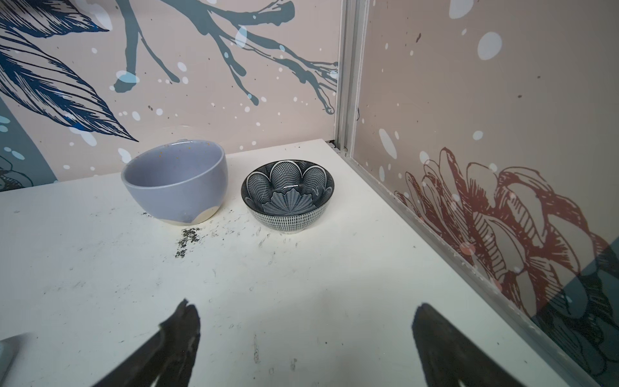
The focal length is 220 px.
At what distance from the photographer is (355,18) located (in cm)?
40.3

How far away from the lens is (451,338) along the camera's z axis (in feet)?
0.24

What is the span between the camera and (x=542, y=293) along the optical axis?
0.23 metres

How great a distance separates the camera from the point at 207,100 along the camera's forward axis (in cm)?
42.1

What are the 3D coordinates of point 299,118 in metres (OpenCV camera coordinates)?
(-0.019, -0.152, 0.498)

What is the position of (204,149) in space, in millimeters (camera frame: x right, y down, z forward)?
(-152, -56, 319)

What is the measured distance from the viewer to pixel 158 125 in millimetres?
413

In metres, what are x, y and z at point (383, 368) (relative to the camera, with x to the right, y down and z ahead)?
(0.059, 0.131, 0.171)

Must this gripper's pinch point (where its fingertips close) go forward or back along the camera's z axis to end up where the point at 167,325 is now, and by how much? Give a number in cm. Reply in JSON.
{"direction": "back", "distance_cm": 1.7}

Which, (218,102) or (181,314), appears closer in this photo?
(181,314)

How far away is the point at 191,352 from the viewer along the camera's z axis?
0.09 meters

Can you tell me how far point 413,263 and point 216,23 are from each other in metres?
0.46

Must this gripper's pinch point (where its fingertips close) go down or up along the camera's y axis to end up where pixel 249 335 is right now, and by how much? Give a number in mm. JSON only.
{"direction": "down", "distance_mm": 69}

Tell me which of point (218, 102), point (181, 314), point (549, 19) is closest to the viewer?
point (181, 314)

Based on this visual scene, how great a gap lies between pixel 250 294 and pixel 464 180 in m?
0.29

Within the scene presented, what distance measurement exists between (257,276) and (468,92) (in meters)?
0.30

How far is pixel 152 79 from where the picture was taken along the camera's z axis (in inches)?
14.87

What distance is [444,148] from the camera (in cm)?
29.4

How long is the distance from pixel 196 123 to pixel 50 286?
0.996 ft

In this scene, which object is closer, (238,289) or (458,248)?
(238,289)

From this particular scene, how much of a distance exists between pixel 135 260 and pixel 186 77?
0.30 m

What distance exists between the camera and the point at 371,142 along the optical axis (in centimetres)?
45.5

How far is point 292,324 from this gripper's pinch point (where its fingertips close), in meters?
0.12

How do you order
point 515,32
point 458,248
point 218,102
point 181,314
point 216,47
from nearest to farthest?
1. point 181,314
2. point 515,32
3. point 458,248
4. point 216,47
5. point 218,102

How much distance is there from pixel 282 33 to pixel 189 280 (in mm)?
409

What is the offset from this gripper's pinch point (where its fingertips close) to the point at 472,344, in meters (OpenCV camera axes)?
(0.055, -0.003, -0.023)
